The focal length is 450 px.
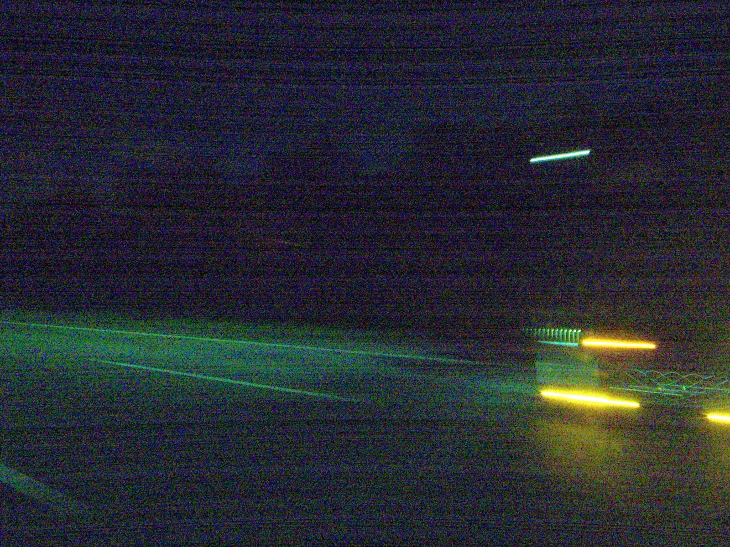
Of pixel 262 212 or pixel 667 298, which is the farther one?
pixel 262 212

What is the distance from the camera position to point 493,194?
1875 cm

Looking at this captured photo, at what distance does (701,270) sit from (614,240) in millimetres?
870

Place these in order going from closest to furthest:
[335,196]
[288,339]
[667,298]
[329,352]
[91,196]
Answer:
1. [667,298]
2. [329,352]
3. [288,339]
4. [335,196]
5. [91,196]

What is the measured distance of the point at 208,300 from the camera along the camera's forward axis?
2093 centimetres

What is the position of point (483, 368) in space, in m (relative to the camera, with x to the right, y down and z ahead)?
(2.30, 1.77, 8.59)

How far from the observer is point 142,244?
1375 inches

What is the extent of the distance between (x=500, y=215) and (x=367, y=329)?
7.53m

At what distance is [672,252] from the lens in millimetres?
4655

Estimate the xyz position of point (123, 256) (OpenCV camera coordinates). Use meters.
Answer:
(-19.13, -1.25, 36.06)

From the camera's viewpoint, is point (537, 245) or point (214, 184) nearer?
point (537, 245)

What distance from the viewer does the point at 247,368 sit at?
28.1ft

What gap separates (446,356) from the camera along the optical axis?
1001 centimetres

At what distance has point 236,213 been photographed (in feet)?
97.7

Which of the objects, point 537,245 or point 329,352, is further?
point 537,245

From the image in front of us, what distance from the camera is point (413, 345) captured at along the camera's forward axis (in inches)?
471

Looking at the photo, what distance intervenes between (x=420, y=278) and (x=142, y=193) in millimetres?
28138

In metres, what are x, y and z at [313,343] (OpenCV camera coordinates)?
(-1.45, 1.88, 12.57)

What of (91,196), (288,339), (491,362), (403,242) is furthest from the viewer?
(91,196)

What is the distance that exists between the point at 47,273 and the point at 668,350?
41.6 metres

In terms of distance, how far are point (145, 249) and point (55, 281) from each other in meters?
6.88

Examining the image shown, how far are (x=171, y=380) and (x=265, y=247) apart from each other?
1962cm

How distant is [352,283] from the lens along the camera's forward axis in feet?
64.7
